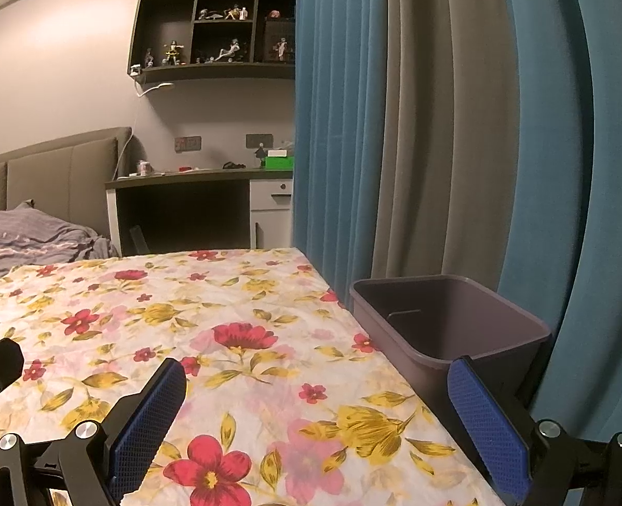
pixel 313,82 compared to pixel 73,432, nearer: pixel 73,432
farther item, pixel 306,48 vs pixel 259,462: pixel 306,48
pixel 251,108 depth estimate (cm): 189
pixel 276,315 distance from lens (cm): 45
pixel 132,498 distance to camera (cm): 15
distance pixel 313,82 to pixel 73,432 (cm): 130
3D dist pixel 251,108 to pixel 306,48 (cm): 77
